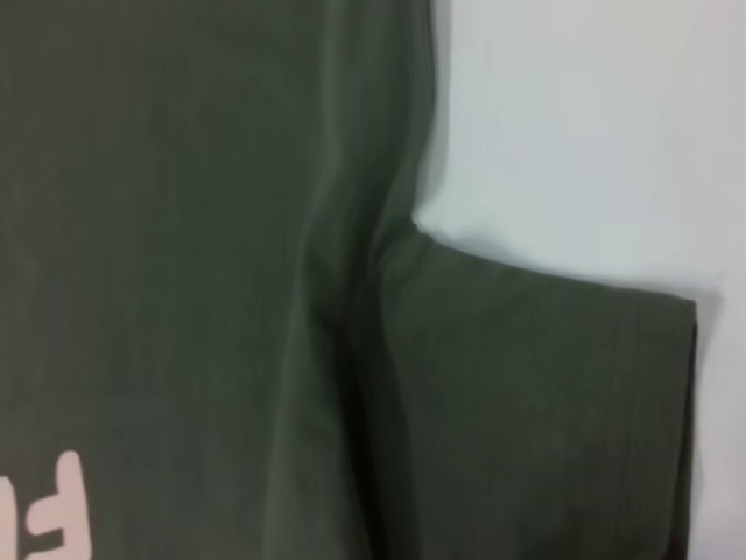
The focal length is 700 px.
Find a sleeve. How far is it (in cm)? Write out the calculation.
Position in the image: (529, 393)
Opposite edges: (365, 391), (690, 400)
Apparent size = √((690 - 365)² + (400 - 391)²) = 325 px
Real size ≈ 9.4 cm
Depth = focal length · real size / apparent size = 700 · 9.4 / 325 = 20.2 cm
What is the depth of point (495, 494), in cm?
20.5
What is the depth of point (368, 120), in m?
0.243
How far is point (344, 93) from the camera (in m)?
0.256
